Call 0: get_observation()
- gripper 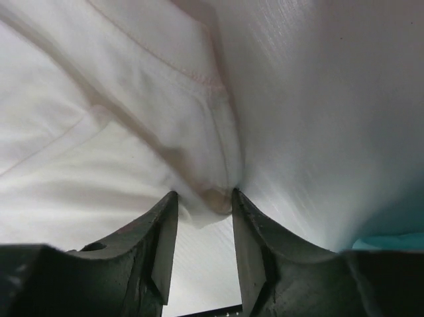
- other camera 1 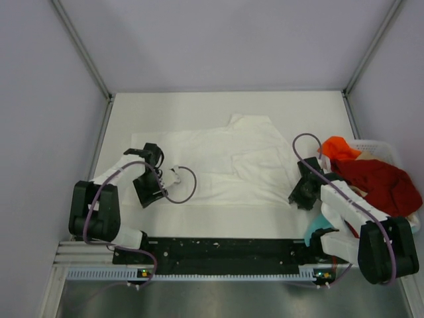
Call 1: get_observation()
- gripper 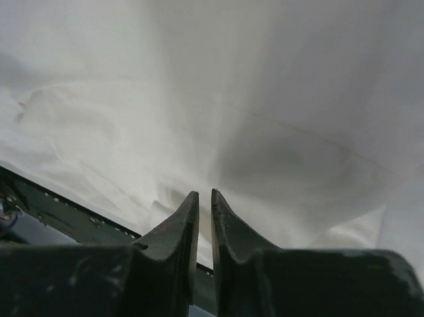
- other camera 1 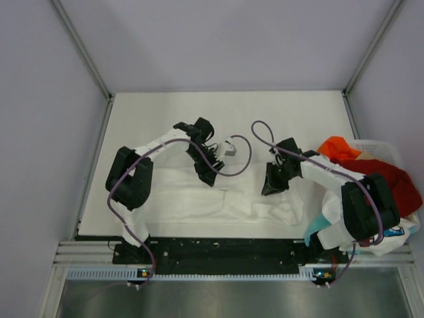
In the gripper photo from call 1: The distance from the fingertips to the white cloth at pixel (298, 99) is 2.9 inches.
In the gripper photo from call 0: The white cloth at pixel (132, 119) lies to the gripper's left.
